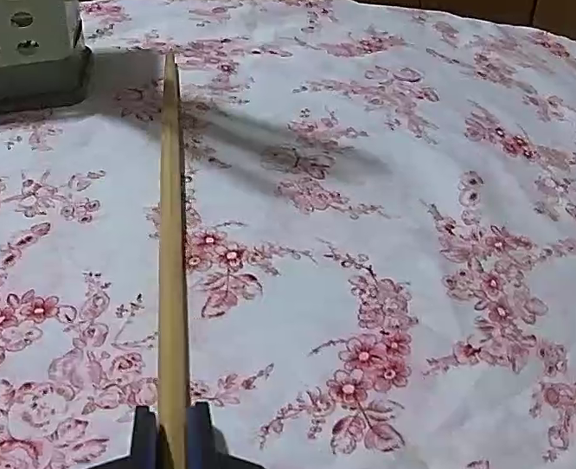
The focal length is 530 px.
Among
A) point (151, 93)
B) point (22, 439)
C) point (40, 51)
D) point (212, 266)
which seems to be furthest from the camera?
point (151, 93)

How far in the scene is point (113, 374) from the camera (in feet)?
0.446

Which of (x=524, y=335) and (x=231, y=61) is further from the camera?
(x=231, y=61)

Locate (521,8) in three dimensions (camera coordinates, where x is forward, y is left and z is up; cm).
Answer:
(142.6, -74.9, 69.5)

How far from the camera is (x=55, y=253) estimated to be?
164 millimetres

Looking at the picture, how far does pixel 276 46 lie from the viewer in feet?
0.944

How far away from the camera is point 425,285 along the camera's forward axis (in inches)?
6.80

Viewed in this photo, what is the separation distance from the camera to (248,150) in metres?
0.214

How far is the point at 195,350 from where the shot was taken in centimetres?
14.5

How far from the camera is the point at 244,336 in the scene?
150mm

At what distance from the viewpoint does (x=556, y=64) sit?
1.116ft

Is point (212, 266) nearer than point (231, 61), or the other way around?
point (212, 266)

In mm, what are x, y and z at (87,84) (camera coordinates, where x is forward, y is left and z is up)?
(242, 95, 76)

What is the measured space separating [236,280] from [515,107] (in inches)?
8.06

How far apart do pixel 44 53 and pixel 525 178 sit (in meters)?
0.223

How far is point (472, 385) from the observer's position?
0.147 metres

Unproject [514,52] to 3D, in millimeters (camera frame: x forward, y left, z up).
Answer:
(339, -165, 129)

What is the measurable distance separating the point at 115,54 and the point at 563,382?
257 mm

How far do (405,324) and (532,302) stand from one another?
5.3cm

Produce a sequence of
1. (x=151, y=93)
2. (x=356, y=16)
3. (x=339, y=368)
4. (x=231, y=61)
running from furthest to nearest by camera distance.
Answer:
(x=356, y=16), (x=231, y=61), (x=151, y=93), (x=339, y=368)

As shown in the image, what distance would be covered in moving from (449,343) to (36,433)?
12.2 cm

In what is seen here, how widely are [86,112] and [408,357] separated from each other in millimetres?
172
